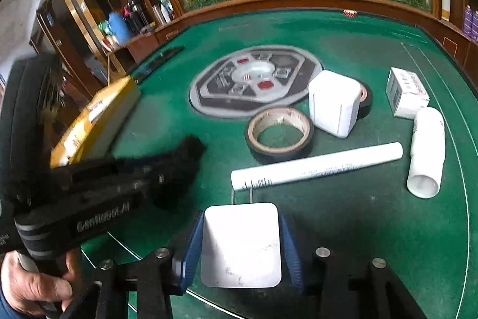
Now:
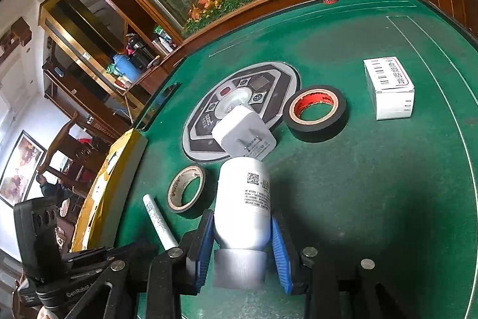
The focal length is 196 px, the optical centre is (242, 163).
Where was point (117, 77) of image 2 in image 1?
[106, 35]
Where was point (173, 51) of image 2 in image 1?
[170, 21]
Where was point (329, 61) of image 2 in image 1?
[351, 61]
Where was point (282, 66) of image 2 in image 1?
[305, 53]
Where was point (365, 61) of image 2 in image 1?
[392, 68]
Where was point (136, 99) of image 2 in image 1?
[118, 63]
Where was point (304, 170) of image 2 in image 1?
[335, 140]
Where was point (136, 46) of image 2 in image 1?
[134, 8]
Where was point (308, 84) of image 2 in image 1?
hidden
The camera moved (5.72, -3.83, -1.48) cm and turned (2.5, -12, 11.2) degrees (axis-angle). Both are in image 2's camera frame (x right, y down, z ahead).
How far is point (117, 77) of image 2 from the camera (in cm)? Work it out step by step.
Match in image 1: (106, 35)
Lens distortion: too large to triangulate
Depth ≈ 165.3 cm
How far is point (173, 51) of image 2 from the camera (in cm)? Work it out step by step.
Match in image 1: (170, 21)
Lens distortion: too large to triangulate
Depth ≈ 131.4 cm
